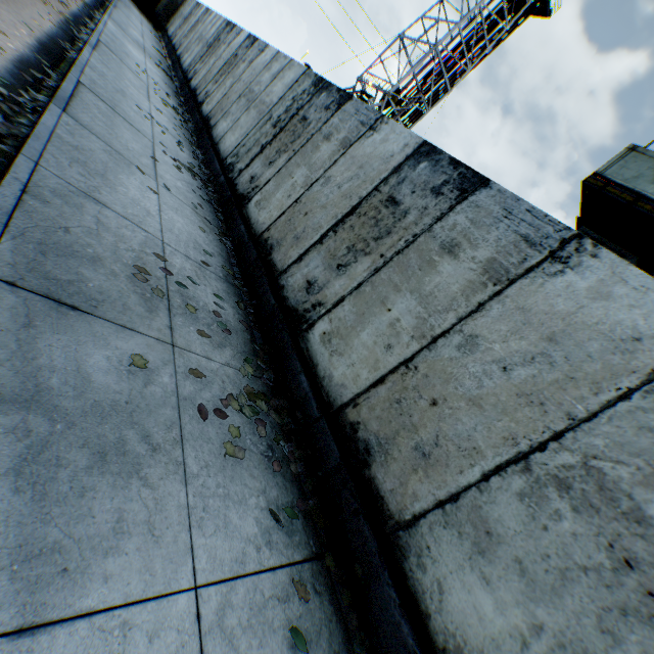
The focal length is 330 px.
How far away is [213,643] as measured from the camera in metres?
1.77

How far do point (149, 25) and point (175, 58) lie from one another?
1035 centimetres

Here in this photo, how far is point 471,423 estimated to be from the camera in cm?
280

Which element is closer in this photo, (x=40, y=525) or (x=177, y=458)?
(x=40, y=525)

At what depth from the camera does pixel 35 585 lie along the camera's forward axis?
139 cm

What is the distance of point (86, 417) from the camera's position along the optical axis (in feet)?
6.61

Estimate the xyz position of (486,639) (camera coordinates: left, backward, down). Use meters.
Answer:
(-1.09, -2.23, 2.13)

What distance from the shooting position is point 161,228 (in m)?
4.45

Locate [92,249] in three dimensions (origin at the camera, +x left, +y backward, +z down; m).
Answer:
(2.19, -3.05, -0.72)

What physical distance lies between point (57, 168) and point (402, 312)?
13.0ft

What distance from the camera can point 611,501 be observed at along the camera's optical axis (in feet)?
7.08

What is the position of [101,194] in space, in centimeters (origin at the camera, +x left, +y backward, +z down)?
(261, -379, -154)

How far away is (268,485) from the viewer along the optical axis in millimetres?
2881

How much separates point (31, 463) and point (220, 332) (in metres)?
2.35

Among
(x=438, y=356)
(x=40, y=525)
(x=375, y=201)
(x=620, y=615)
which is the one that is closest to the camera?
(x=40, y=525)

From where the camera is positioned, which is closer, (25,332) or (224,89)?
(25,332)

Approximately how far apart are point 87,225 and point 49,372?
1883mm

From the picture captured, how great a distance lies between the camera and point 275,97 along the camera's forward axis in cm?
792

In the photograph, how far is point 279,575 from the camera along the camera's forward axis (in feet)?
7.80

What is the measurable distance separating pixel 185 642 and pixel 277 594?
0.74m

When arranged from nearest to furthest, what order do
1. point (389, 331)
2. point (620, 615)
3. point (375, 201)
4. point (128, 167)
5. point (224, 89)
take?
1. point (620, 615)
2. point (389, 331)
3. point (375, 201)
4. point (128, 167)
5. point (224, 89)

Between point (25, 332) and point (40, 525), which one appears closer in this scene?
point (40, 525)

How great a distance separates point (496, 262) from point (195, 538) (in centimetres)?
339
